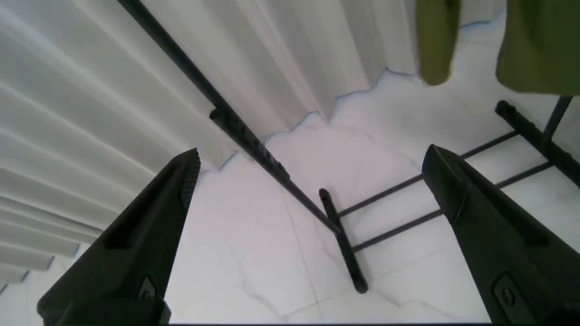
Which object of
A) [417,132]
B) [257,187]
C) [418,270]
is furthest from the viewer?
[257,187]

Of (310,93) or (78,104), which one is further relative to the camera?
(310,93)

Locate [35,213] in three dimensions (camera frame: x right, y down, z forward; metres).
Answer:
(-1.153, 0.226, 1.329)

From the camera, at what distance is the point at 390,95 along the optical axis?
1272mm

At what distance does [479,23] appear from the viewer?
125.3 cm

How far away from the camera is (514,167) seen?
932 mm

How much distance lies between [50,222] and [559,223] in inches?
78.38

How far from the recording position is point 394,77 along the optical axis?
130.7 cm

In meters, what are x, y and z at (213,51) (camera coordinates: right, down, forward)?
(-0.268, -0.406, 1.052)

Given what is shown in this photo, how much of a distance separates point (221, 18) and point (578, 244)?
122.4 cm

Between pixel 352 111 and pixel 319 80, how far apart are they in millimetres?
214

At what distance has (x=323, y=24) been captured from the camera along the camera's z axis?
107.5 centimetres

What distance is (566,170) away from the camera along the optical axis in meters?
0.847

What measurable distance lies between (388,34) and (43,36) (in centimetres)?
116.0

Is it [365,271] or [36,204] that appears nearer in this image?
[365,271]

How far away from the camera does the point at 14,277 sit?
1.667m

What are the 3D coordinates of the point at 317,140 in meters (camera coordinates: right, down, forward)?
(0.133, -0.104, 1.321)

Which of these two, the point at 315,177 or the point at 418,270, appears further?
the point at 315,177

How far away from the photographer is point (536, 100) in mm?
996

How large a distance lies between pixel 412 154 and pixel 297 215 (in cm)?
50.2

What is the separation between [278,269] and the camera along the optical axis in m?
1.116

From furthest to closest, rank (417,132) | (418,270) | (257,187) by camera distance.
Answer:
(257,187) > (417,132) > (418,270)

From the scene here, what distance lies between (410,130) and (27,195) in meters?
1.627
